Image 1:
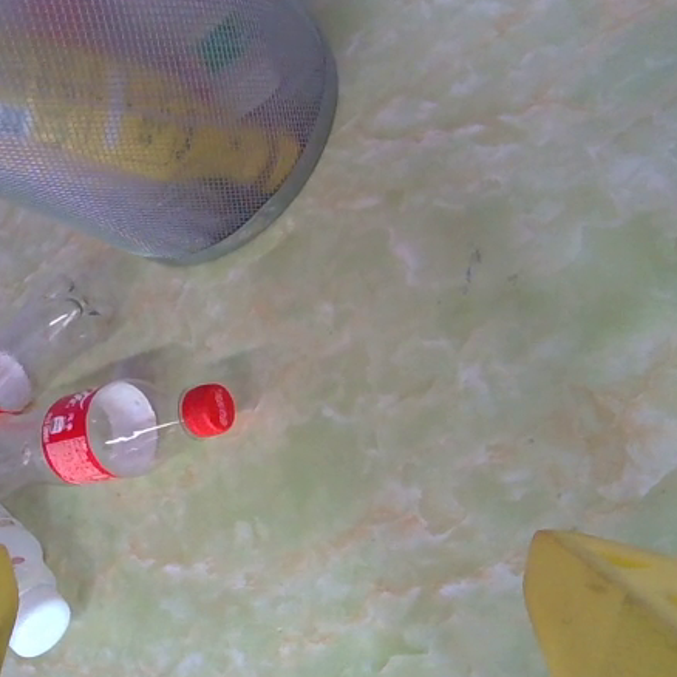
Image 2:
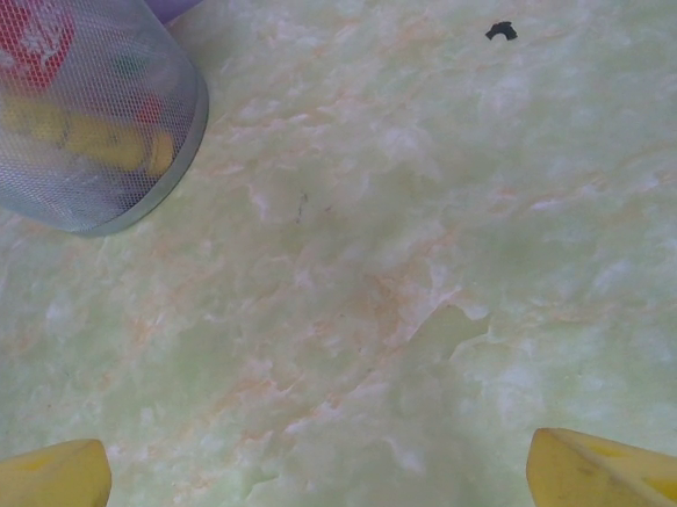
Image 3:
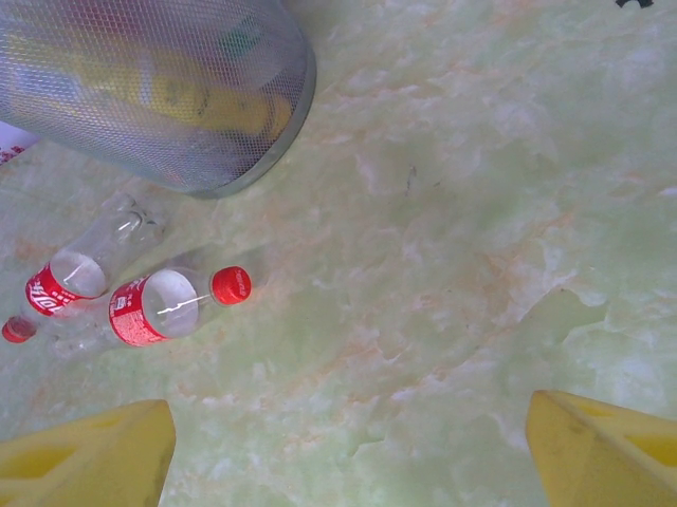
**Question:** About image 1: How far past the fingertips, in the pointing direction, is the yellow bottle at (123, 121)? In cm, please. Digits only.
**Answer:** 24.1

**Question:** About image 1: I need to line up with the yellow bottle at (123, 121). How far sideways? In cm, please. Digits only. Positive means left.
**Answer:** 6.8

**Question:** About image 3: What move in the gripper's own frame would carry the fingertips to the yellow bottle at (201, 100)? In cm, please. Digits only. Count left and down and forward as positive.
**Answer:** 10.7, -4.8, 26.0

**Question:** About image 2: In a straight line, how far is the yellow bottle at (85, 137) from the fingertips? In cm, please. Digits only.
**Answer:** 32.2

